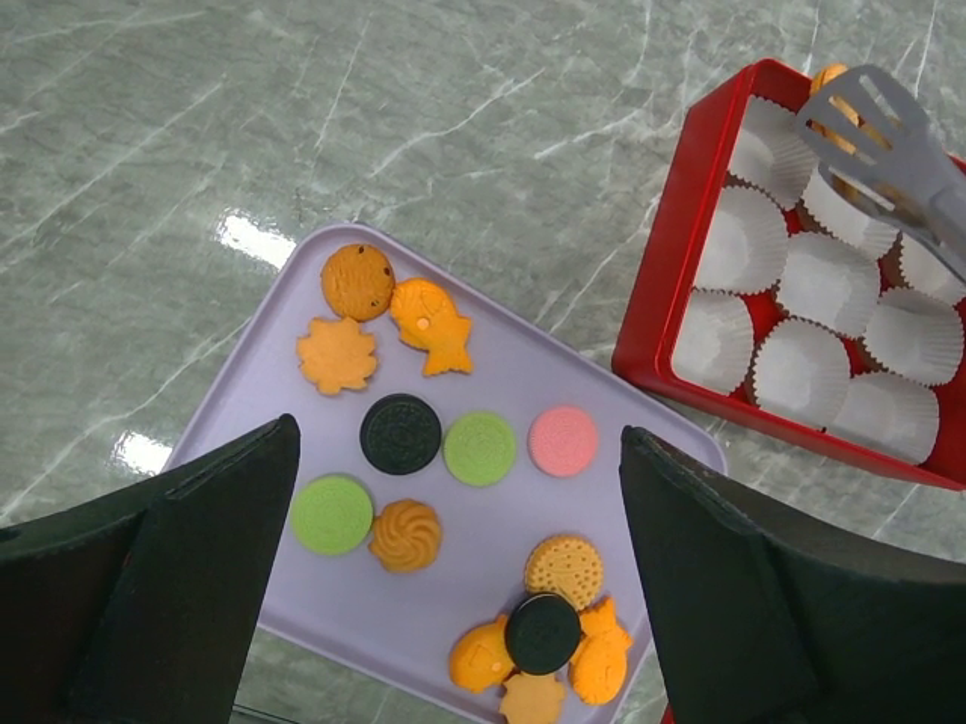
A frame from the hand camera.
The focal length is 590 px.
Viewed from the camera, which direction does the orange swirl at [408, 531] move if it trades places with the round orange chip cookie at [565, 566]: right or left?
Right
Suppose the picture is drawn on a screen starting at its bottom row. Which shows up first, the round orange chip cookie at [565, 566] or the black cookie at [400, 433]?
The round orange chip cookie
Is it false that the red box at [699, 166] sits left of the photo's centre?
Yes
